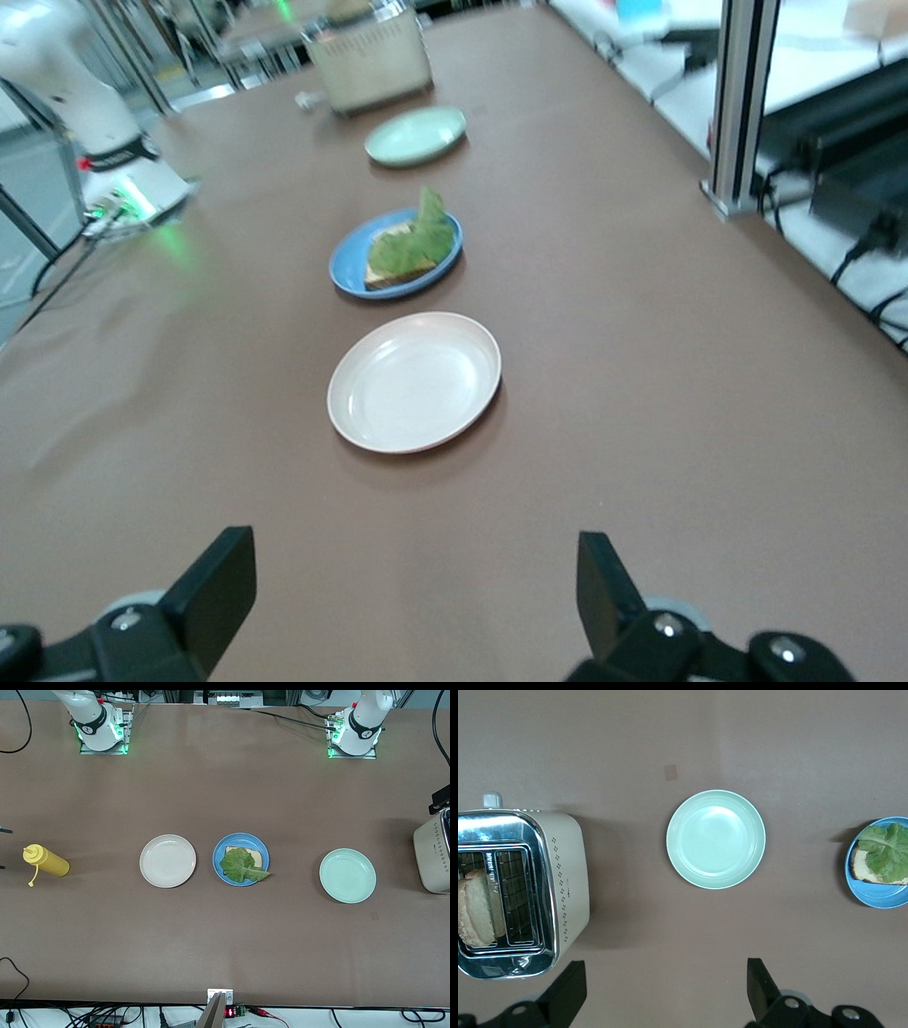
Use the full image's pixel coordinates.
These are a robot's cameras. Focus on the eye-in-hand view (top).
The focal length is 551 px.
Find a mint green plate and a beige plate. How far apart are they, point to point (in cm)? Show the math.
Mint green plate: at (418, 138), depth ≈ 107.3 cm
Beige plate: at (415, 381), depth ≈ 62.1 cm
Offset across the image ≈ 44.4 cm
Depth offset = 107.3 − 62.1 = 45.2 cm
Total distance = √(offset across the image² + depth offset²) = √(44.4² + 45.2²) = 63.4 cm
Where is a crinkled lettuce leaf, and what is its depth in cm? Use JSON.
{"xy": [411, 242], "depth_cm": 77.1}
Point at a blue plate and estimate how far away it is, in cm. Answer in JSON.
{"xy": [357, 262], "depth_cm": 80.6}
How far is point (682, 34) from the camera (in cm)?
109.1
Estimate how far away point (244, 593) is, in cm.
14.3
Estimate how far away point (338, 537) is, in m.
0.51
